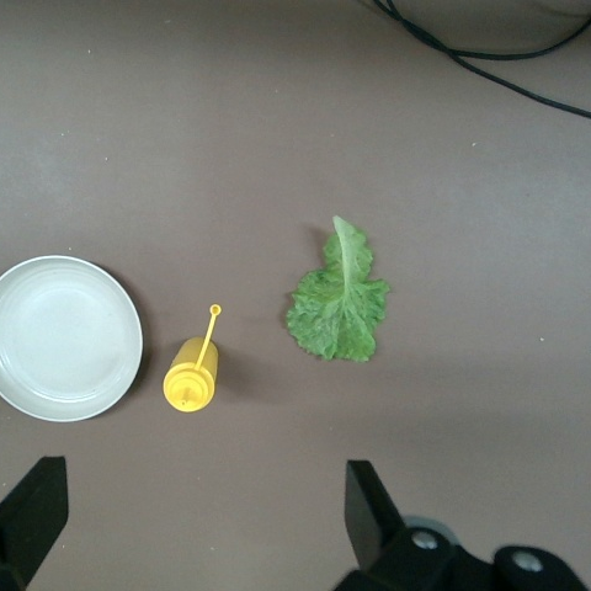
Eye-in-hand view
If the image were flipped only top to bottom, which side of the lettuce leaf located at [335, 313] would the yellow squeeze bottle located at [187, 387] be on, left or right? Answer: Left
To grab the lettuce leaf located at [335, 313], should the gripper head left or right in the camera's view? Answer: Right
To keep the yellow squeeze bottle located at [187, 387] in the shot while discarding one half, right or left, which half goes? Answer: Right
